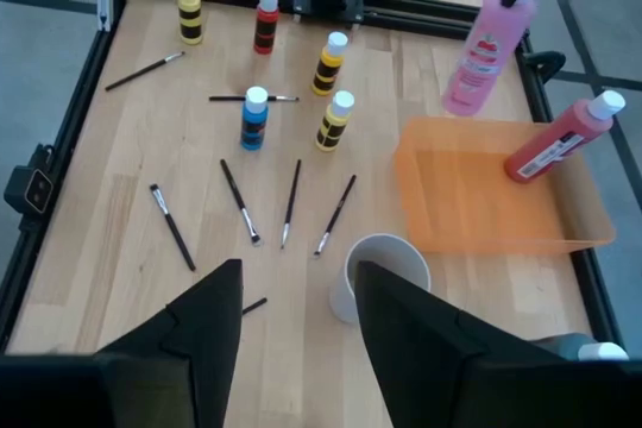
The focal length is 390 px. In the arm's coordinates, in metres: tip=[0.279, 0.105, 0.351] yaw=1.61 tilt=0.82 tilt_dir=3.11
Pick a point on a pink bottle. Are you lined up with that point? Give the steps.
Pink bottle: at (504, 17)
Going straight down, the gripper lands at: (249, 369)
Gap right in the image ≈ 0.243 m
Gap up in the image ≈ 0.320 m
Image right, in the arm's axes = (cos(yaw), sin(yaw)) = (cos(1.61), sin(1.61)) = (-0.039, 0.999)
Image up, in the arm's axes = (-sin(yaw), cos(yaw)) = (-0.999, -0.039)
Move = gap right × image right + gap up × image up = 0.243 × (-0.039, 0.999) + 0.320 × (-0.999, -0.039) = (-0.329, 0.230) m
Goal = tip + move = (0.279, 0.105) + (-0.329, 0.230) = (-0.050, 0.335) m
Distance to move = √((-0.329)² + 0.230²) = 0.401 m
Lined up (within 0.02 m)? 0.401 ≥ 0.02, so no
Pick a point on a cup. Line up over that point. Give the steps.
Cup: at (383, 249)
Going straight down, the gripper lands at: (249, 369)
Gap right in the image ≈ 0.136 m
Gap up in the image ≈ 0.114 m
Image right, in the arm's axes = (cos(yaw), sin(yaw)) = (cos(1.61), sin(1.61)) = (-0.039, 0.999)
Image up, in the arm's axes = (-sin(yaw), cos(yaw)) = (-0.999, -0.039)
Move = gap right × image right + gap up × image up = 0.136 × (-0.039, 0.999) + 0.114 × (-0.999, -0.039) = (-0.119, 0.131) m
Goal = tip + move = (0.279, 0.105) + (-0.119, 0.131) = (0.160, 0.236) m
Distance to move = √((-0.119)² + 0.131²) = 0.177 m
Lined up already (within 0.02 m)? 0.177 ≥ 0.02, so no
